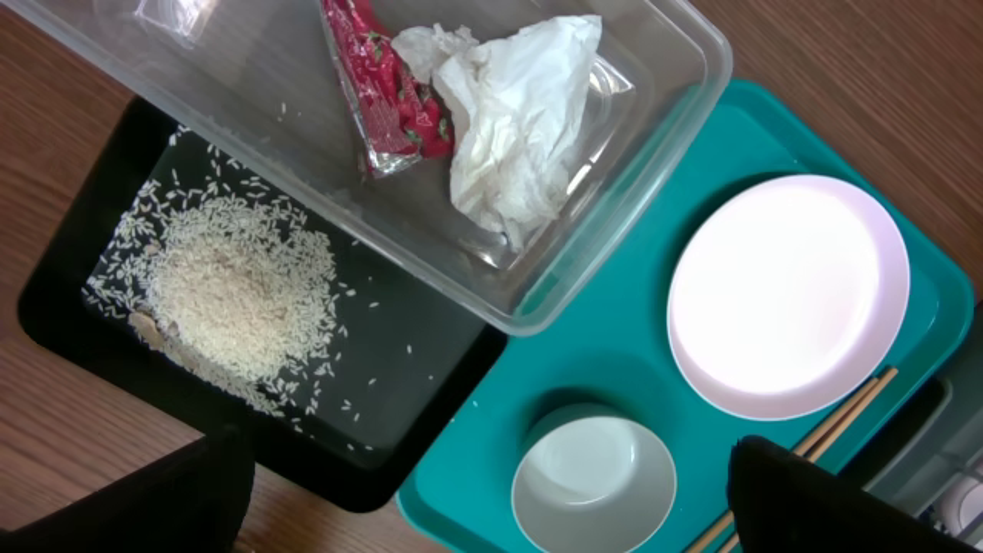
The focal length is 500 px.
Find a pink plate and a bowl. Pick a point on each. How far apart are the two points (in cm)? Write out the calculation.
Pink plate: pixel (793, 275), depth: about 38.1 cm
Bowl: pixel (595, 475), depth: about 40.7 cm
Gap in the image plane: about 22.0 cm
Depth gap = 40.7 - 38.1 = 2.6 cm
Straight-line distance = sqrt(gap in the image plane^2 + depth gap^2) = sqrt(22.0^2 + 2.6^2) = 22.2 cm
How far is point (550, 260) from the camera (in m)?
0.353
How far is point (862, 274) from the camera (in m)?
0.383
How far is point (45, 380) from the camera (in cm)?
36.4
